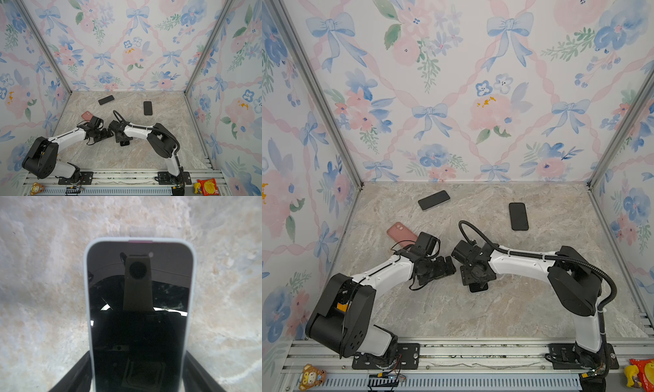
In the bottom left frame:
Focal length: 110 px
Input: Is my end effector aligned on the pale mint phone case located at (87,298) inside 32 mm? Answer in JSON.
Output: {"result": false}
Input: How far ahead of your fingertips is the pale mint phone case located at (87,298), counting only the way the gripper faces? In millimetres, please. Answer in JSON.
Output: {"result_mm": 16}
